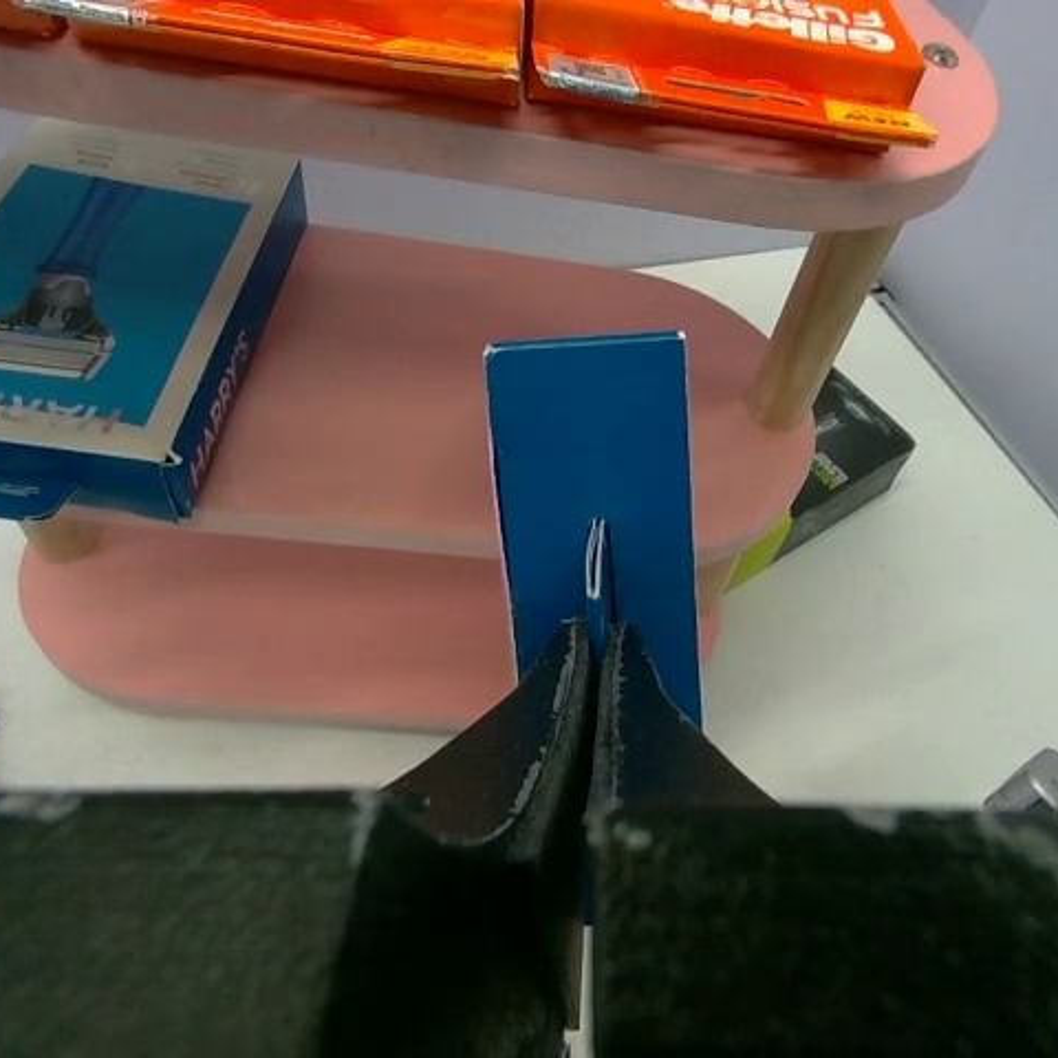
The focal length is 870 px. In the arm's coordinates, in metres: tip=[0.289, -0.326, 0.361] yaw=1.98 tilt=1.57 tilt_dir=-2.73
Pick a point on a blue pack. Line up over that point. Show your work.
Blue pack: at (594, 497)
Going straight down, the gripper lands at: (472, 1012)
Gap right in the picture: about -0.004 m
Gap up in the picture: about 0.025 m
Picture right, in the arm's axes = (cos(yaw), sin(yaw)) = (cos(1.98), sin(1.98)) = (-0.398, 0.917)
Picture up, in the arm's axes = (-sin(yaw), cos(yaw)) = (-0.917, -0.398)
Move = gap right * picture right + gap up * picture up = -0.004 * (-0.398, 0.917) + 0.025 * (-0.917, -0.398) = (-0.021, -0.014) m
Goal = tip + move = (0.289, -0.326) + (-0.021, -0.014) = (0.268, -0.340) m
Length of the move = sqrt((-0.021)^2 + (-0.014)^2) = 0.025 m
Lined up before moving (within 0.02 m)? 0.025 >= 0.02, so no
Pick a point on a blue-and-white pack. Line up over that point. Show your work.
Blue-and-white pack: at (102, 309)
Going straight down, the gripper lands at: (472, 1012)
Gap right in the picture: about -0.179 m
Gap up in the picture: about 0.186 m
Picture right, in the arm's axes = (cos(yaw), sin(yaw)) = (cos(1.98), sin(1.98)) = (-0.398, 0.917)
Picture up, in the arm's axes = (-sin(yaw), cos(yaw)) = (-0.917, -0.398)
Move = gap right * picture right + gap up * picture up = -0.179 * (-0.398, 0.917) + 0.186 * (-0.917, -0.398) = (-0.099, -0.238) m
Goal = tip + move = (0.289, -0.326) + (-0.099, -0.238) = (0.190, -0.564) m
Length of the move = sqrt((-0.099)^2 + (-0.238)^2) = 0.258 m
Lined up before moving (within 0.02 m)? 0.258 >= 0.02, so no
